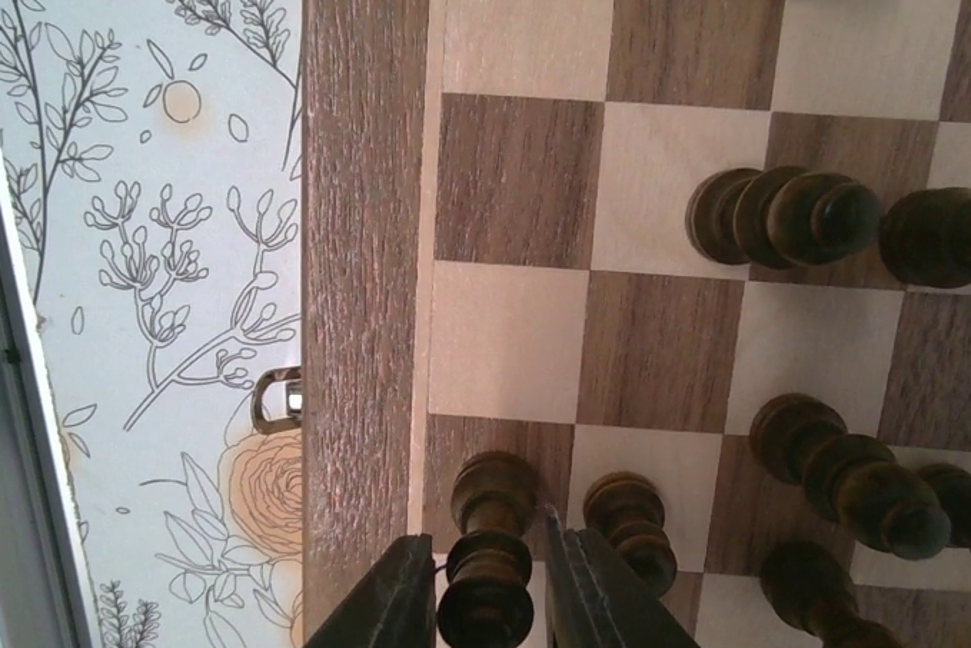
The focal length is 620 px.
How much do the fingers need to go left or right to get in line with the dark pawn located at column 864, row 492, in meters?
0.052 meters right
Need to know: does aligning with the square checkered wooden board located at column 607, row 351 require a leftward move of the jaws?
No
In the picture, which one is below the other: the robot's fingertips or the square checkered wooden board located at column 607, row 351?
The robot's fingertips
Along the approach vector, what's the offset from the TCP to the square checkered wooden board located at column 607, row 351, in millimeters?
About 38 millimeters
